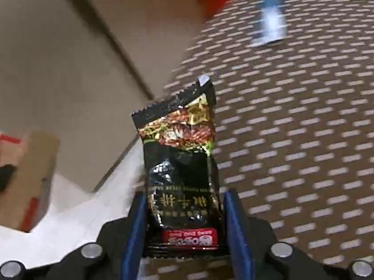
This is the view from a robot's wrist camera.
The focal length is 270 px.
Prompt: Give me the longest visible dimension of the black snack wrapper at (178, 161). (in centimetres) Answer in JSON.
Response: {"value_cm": 7.6}

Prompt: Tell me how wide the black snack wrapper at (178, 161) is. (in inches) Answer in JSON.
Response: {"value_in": 1.3}

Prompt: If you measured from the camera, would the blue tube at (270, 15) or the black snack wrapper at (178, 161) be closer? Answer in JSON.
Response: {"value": "black snack wrapper"}

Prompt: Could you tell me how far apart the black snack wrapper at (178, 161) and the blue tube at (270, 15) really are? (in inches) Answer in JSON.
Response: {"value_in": 6.2}

